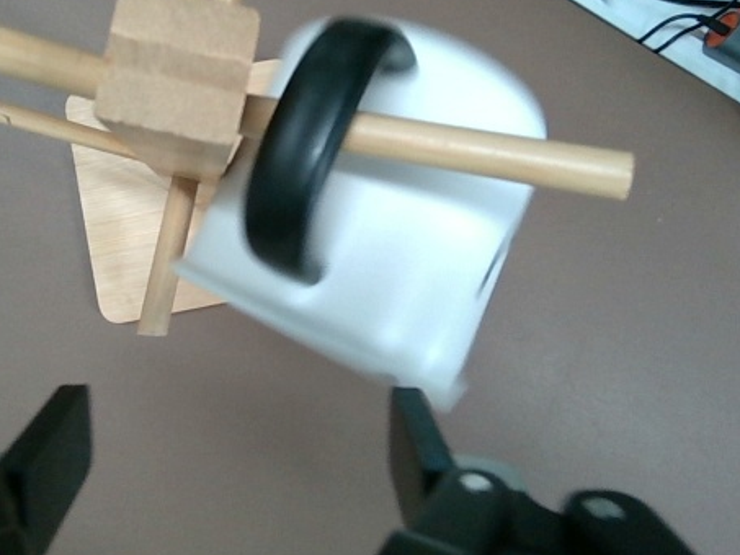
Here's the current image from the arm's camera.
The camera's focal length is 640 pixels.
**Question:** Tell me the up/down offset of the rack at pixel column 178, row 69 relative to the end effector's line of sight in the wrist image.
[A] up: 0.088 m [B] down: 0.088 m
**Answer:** A

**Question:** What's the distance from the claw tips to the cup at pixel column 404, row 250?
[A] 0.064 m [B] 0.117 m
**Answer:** A

